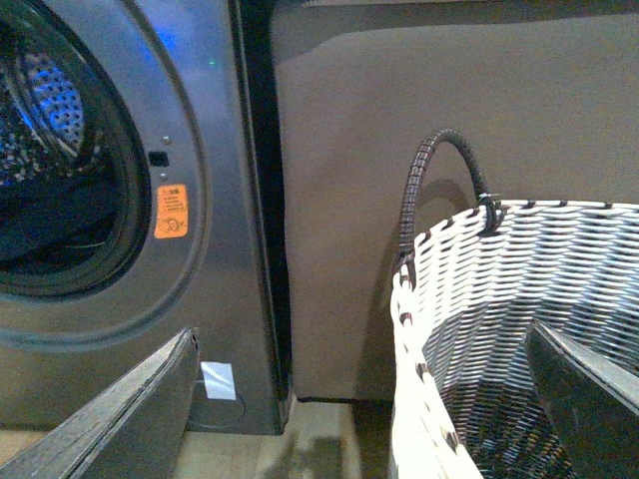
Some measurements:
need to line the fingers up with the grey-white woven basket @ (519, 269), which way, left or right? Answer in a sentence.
Aligning the TCP with the grey-white woven basket @ (519, 269) requires a shift to the right.
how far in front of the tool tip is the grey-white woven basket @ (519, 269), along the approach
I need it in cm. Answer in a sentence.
Along the tool axis, the grey-white woven basket @ (519, 269) sits beyond the tool tip by 27.7 cm.
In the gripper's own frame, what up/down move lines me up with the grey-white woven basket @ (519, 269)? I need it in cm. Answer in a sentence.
The up/down move of the end effector in its own frame that lines it up with the grey-white woven basket @ (519, 269) is 16.6 cm down.
